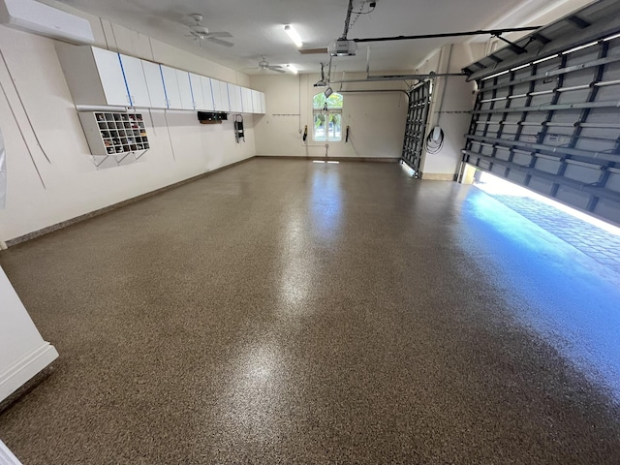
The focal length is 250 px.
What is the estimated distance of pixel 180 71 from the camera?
5000mm

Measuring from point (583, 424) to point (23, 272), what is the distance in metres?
4.48

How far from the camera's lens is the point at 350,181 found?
634 centimetres

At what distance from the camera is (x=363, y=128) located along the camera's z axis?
8.99 m

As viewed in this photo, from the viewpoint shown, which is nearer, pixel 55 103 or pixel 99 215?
pixel 55 103

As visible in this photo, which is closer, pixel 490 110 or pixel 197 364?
pixel 197 364

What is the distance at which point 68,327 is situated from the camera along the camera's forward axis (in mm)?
1865

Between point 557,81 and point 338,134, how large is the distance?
6.72 m

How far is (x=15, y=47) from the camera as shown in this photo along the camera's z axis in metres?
2.96

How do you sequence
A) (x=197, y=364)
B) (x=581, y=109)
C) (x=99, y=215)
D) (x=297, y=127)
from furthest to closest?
(x=297, y=127) → (x=99, y=215) → (x=581, y=109) → (x=197, y=364)

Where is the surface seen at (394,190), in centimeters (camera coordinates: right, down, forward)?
(186, -93, 554)

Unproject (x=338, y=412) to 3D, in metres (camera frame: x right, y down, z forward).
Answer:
(0.15, 0.94, 1.32)

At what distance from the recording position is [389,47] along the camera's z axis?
218 inches

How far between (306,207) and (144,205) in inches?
115

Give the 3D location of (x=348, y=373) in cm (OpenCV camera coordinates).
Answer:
(23, 85, 153)

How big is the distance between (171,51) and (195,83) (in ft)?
2.50

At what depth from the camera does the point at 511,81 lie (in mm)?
4016

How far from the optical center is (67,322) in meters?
1.92

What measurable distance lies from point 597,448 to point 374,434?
1024 mm

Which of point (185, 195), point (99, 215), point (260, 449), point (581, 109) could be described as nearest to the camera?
point (260, 449)

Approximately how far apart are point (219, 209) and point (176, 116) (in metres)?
2.88

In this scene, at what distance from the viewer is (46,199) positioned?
339cm

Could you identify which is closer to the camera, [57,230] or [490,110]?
[57,230]
